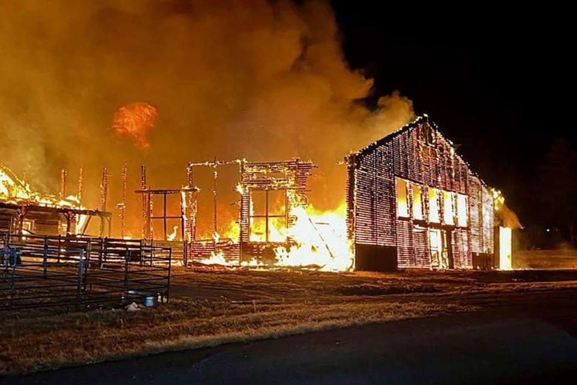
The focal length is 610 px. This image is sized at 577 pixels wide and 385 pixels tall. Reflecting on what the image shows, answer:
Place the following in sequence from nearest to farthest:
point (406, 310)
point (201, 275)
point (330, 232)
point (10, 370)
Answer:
point (10, 370) < point (406, 310) < point (201, 275) < point (330, 232)

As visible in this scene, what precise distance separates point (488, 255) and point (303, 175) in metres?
16.9

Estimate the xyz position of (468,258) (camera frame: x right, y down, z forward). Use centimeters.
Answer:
(1008, 372, 3406)

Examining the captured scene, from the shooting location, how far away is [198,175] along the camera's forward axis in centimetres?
2844

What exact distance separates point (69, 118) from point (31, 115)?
2.33 metres

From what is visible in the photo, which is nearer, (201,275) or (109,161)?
(201,275)

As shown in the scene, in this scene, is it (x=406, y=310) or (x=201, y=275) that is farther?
(x=201, y=275)

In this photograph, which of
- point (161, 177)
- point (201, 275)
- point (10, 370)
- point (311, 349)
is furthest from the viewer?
point (161, 177)

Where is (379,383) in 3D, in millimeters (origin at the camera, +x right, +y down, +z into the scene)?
(983, 2060, 6570)

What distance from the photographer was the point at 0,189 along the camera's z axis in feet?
89.8

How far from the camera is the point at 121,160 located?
31141mm

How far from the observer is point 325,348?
8359 mm

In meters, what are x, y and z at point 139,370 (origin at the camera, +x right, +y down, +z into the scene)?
(-1.69, 2.02, 6.90)

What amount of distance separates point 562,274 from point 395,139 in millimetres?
9325

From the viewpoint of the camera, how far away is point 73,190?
1286 inches

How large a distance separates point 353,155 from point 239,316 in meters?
14.4

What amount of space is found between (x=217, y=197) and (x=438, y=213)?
11763 mm

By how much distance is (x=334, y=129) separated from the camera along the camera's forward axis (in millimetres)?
28609

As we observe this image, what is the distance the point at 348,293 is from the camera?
667 inches

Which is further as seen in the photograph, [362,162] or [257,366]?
[362,162]

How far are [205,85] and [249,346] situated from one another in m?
25.0

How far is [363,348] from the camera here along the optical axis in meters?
8.37

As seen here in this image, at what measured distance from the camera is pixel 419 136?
101 feet
